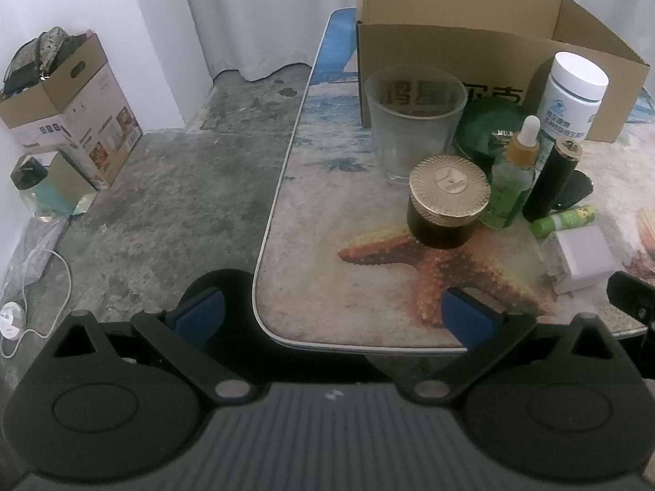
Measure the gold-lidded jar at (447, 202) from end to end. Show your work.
Real span ≈ 6.9 cm
Edges: (445, 248), (451, 155)
Span in the image = √((451 - 445)² + (248 - 155)²) = 93 px
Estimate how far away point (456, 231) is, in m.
0.225
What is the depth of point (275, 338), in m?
0.218
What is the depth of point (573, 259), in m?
0.194
